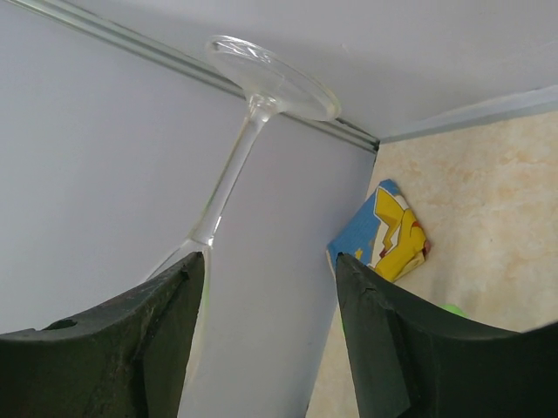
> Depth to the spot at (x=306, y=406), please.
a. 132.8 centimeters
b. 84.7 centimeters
b. 84.7 centimeters
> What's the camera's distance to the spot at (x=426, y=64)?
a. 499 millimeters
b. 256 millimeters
a. 499 millimeters
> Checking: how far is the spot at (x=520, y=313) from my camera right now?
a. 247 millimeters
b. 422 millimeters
b. 422 millimeters
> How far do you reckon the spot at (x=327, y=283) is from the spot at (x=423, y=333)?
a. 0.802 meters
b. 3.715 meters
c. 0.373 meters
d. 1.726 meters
a. 0.802 meters
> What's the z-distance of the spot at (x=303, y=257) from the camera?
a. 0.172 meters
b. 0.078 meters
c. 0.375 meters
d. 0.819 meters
d. 0.819 meters
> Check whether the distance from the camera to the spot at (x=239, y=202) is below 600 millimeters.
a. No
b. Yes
a. No
